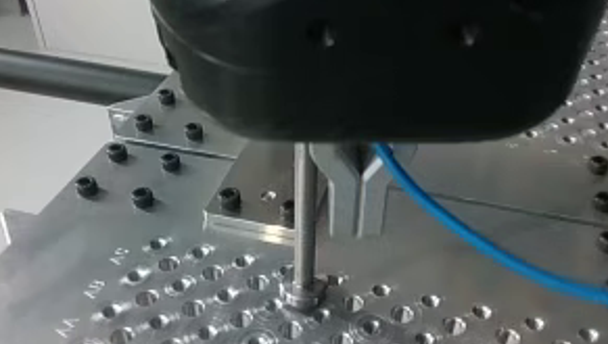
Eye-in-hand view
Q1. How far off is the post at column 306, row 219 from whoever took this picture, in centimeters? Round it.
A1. 23 centimeters or so.

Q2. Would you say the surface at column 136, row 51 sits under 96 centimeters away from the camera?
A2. No.

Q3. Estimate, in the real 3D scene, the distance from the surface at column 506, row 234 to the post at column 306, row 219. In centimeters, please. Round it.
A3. That's roughly 11 centimeters.

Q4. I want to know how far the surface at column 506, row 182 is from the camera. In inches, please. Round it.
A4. Estimated at 13 inches.

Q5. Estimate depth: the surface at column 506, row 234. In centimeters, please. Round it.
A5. Close to 29 centimeters.

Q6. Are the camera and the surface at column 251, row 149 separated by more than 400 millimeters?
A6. No.

